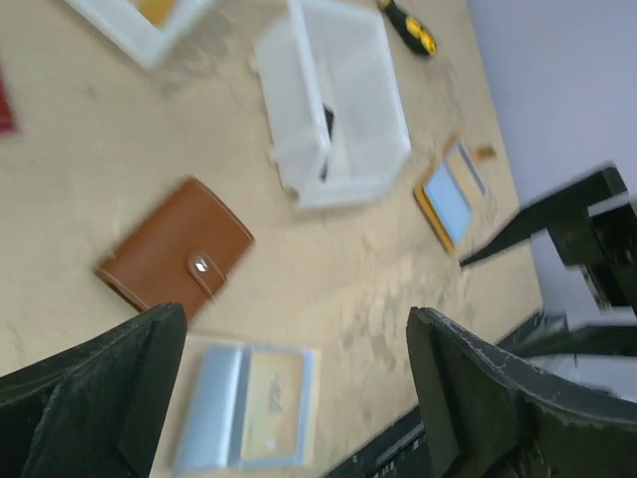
Of the point at 355,420 and the point at 79,175, nearest the camera position is the point at 79,175.
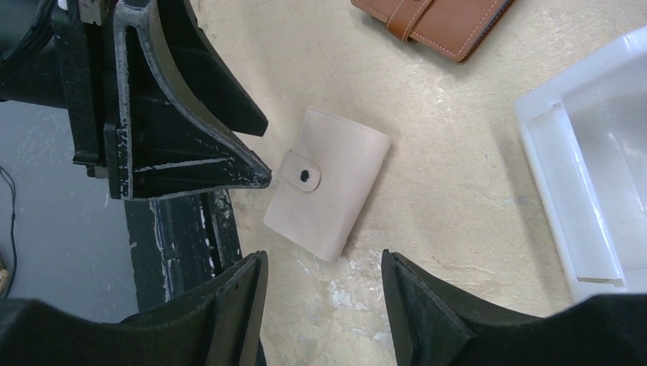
Of the point at 564,202 and the point at 474,71, nearest the camera position is the point at 564,202.
